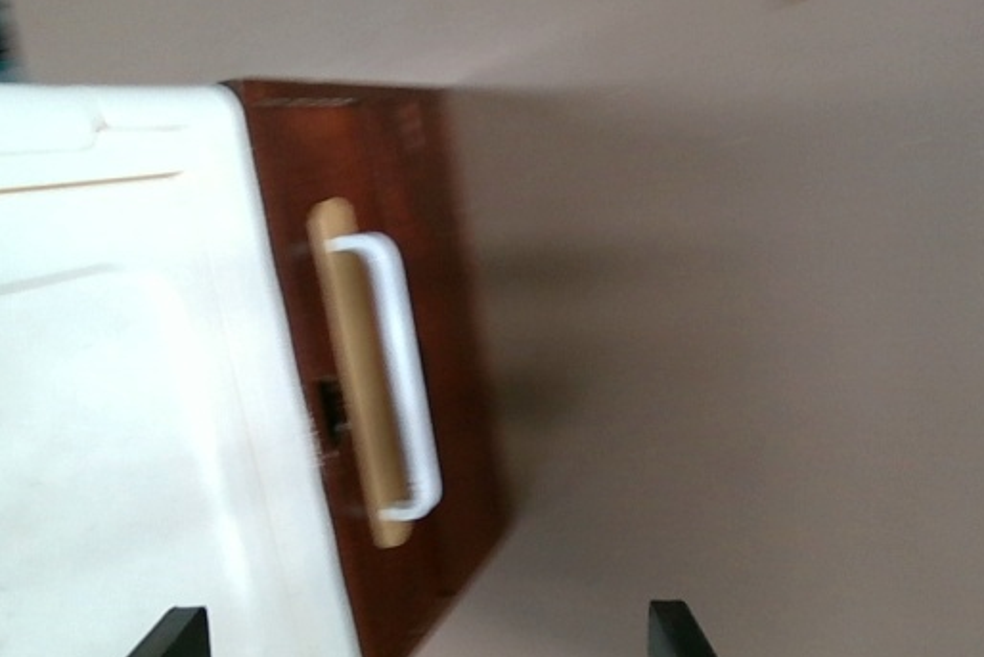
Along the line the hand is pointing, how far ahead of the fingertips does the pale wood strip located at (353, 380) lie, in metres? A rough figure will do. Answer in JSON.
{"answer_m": 0.25}
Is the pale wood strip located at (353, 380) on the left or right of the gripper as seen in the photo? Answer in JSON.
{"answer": "left"}
